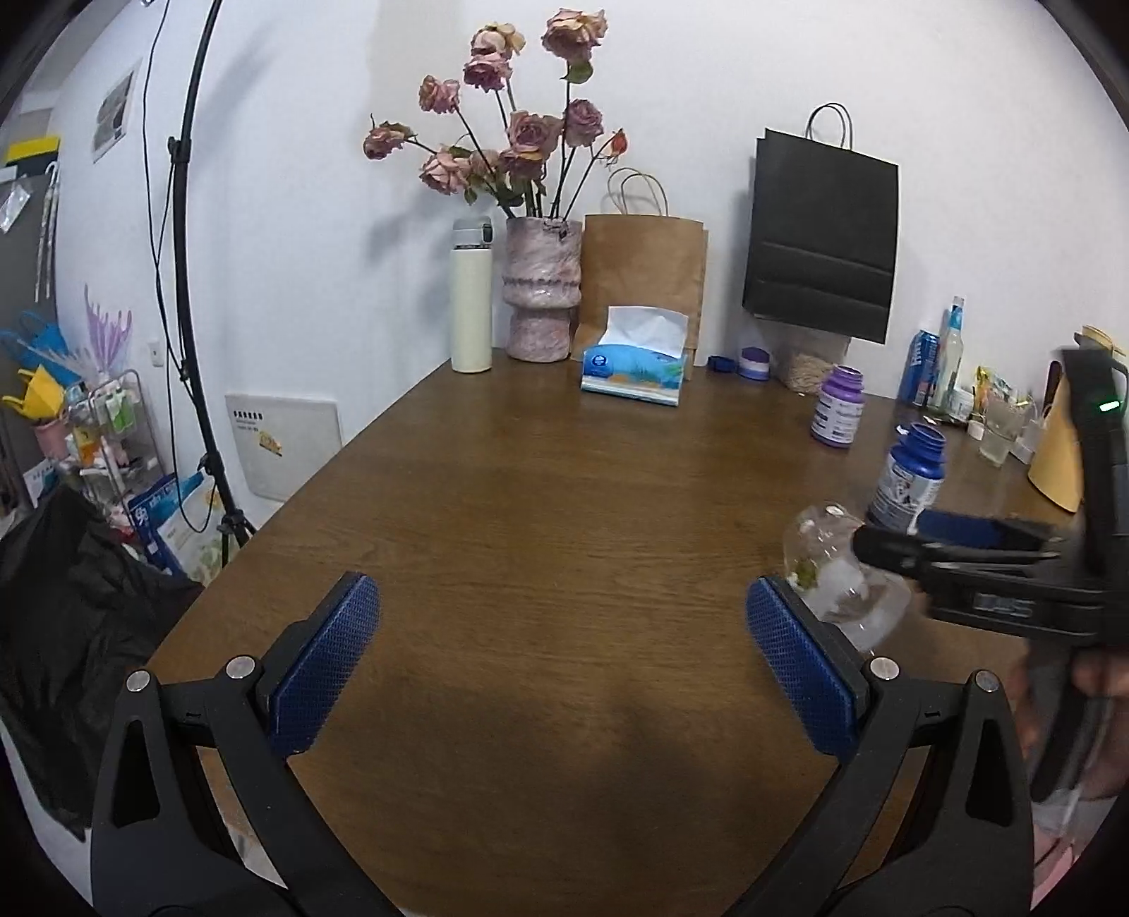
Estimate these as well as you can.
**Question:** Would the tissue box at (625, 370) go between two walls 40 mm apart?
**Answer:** nope

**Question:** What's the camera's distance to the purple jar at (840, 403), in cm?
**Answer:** 46.3 cm

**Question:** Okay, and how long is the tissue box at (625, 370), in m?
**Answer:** 0.133 m

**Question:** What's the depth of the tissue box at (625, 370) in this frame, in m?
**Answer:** 0.561 m

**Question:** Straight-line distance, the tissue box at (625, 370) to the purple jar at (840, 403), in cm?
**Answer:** 28.8 cm

